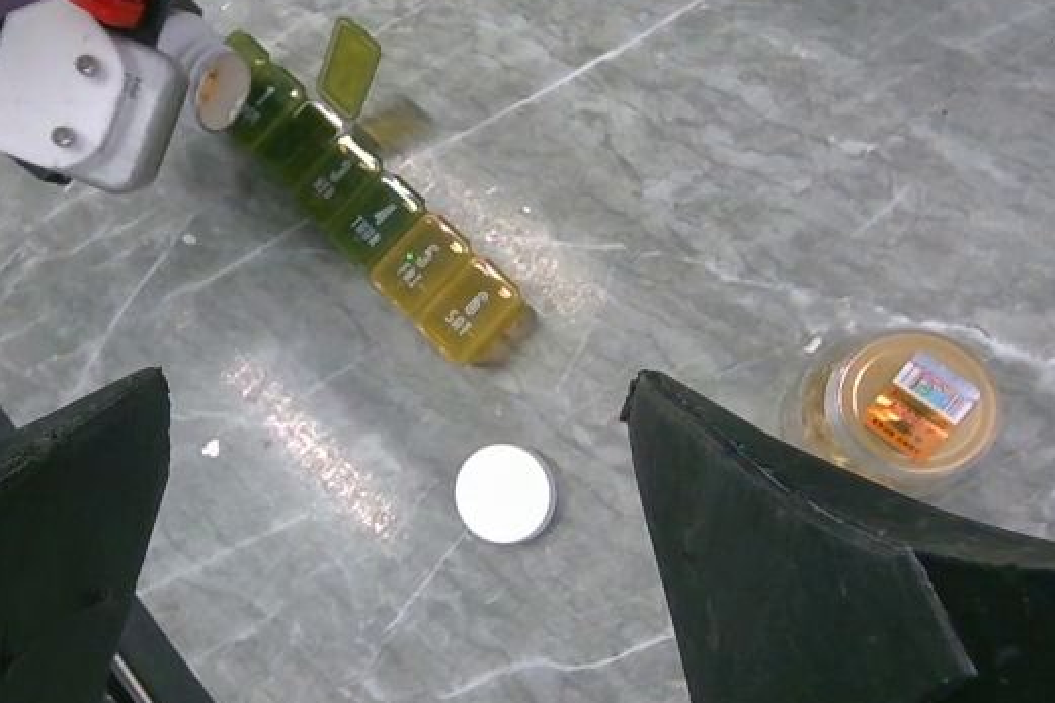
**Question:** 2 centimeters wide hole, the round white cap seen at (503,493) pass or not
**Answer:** no

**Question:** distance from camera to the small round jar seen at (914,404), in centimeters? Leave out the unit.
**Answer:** 20.9

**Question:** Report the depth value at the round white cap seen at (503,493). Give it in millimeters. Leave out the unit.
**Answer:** 318

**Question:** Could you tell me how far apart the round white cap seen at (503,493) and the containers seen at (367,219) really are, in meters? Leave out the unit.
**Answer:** 0.129

